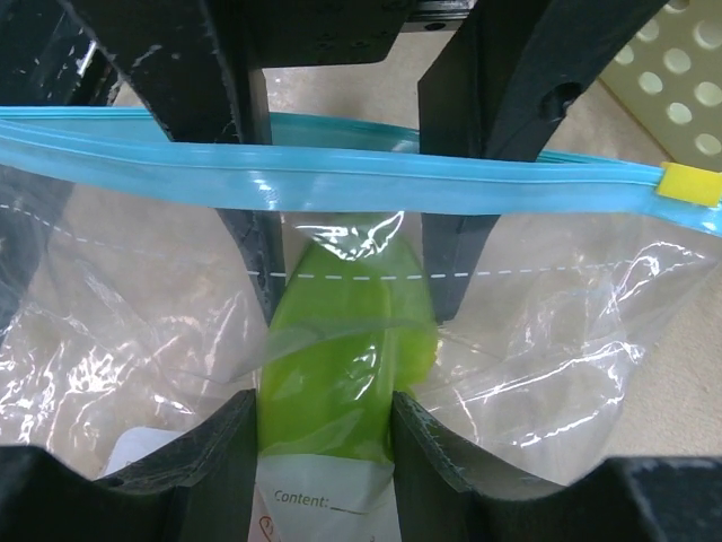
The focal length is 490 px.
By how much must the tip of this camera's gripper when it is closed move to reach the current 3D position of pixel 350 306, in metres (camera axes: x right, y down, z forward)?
(0.008, -0.028, -0.013)

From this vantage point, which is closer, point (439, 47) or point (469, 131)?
point (469, 131)

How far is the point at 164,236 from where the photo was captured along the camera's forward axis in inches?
7.71

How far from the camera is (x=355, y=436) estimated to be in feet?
0.438

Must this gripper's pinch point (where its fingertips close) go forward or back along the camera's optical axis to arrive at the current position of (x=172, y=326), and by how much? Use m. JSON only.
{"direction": "forward", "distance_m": 0.048}

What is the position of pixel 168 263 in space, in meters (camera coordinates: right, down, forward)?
(-0.078, -0.003, 0.195)

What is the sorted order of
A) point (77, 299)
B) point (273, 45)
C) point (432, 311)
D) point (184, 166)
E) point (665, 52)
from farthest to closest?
point (77, 299) > point (665, 52) > point (432, 311) > point (273, 45) > point (184, 166)

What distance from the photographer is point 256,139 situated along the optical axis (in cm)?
10.3

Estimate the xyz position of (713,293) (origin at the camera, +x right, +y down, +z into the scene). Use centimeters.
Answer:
(13.8, 0.9, 19.8)

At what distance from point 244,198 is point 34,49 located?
177mm

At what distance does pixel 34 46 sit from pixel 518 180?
8.29 inches

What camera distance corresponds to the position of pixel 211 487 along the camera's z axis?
7.0cm

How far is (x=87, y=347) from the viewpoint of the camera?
0.192 metres

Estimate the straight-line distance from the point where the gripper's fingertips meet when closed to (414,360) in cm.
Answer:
2.9

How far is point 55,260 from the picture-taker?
0.196m

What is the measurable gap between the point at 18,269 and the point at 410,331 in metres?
0.167

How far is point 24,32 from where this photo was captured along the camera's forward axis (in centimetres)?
20.1

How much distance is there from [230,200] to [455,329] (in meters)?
0.123

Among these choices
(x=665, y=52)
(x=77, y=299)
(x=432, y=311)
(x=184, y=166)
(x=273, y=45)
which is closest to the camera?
(x=184, y=166)

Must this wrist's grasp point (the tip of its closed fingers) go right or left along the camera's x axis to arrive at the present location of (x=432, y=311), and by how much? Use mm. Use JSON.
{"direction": "right", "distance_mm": 32}

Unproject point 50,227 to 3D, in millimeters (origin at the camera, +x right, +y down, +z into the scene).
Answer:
(-129, -18, 195)

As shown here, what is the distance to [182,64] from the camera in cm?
7.7

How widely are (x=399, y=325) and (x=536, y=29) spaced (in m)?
0.081

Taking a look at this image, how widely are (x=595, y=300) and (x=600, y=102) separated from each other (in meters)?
0.081

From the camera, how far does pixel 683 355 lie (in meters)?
0.196

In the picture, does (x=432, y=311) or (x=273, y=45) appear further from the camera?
(x=432, y=311)

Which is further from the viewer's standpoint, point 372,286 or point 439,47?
point 439,47
